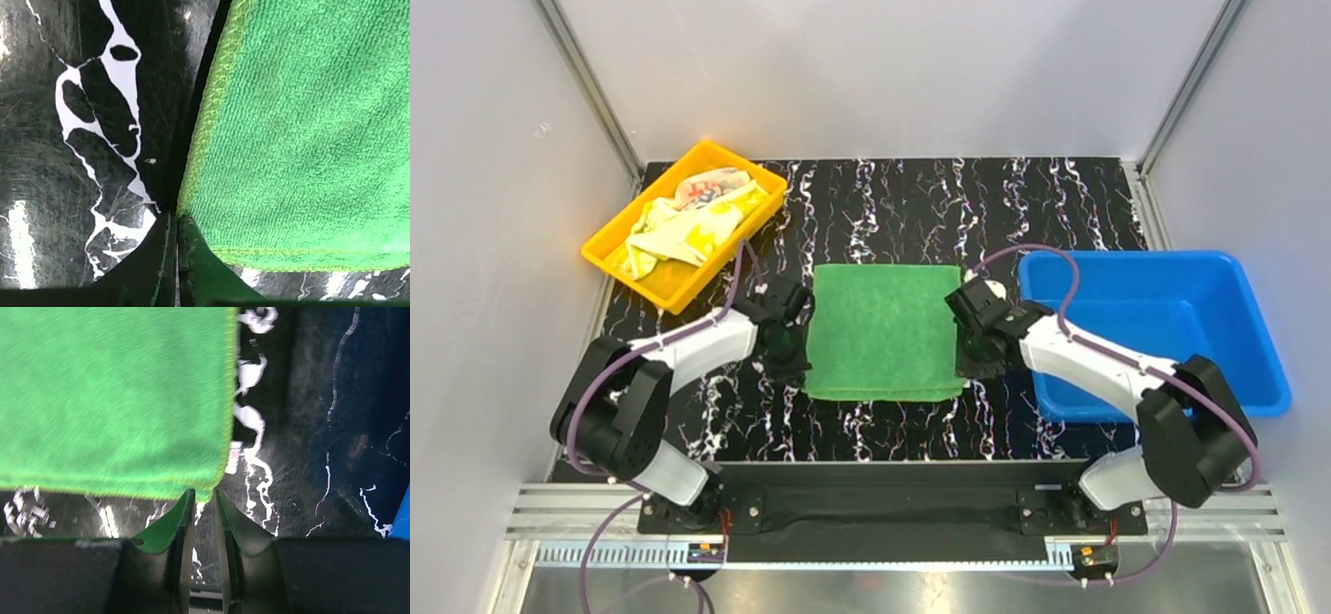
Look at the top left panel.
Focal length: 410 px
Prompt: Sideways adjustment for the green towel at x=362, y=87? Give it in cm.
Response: 5.7 centimeters to the right or so.

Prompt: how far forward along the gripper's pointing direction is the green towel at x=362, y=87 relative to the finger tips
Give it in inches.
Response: Roughly 0.8 inches.

